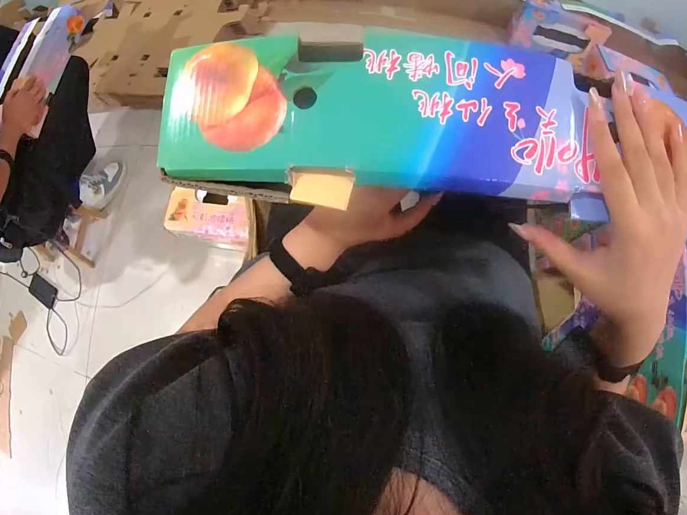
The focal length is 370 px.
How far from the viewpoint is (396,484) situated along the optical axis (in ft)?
0.537

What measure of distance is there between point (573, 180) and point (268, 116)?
18.9cm

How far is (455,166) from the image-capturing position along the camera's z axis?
0.645 feet

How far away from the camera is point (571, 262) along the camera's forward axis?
0.219 meters

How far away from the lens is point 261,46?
0.635 ft

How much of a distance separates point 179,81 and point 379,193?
215 mm

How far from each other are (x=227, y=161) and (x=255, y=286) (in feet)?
0.628

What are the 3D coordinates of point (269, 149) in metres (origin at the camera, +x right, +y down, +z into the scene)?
(-0.044, -0.063, 0.204)

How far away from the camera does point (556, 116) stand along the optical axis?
7.18 inches

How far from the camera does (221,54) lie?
0.647ft

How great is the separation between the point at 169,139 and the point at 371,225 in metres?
0.215

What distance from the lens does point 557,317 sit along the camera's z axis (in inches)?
18.54

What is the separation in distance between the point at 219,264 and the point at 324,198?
0.859 metres

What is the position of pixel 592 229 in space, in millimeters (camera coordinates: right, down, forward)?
(165, -18, 201)

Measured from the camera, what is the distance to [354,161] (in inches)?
7.89

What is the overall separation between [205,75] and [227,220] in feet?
2.105

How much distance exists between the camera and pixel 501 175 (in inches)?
7.65

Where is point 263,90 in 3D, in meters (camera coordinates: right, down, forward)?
(-0.048, -0.099, 0.198)

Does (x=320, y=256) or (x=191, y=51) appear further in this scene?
(x=320, y=256)

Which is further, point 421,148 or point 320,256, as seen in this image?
point 320,256
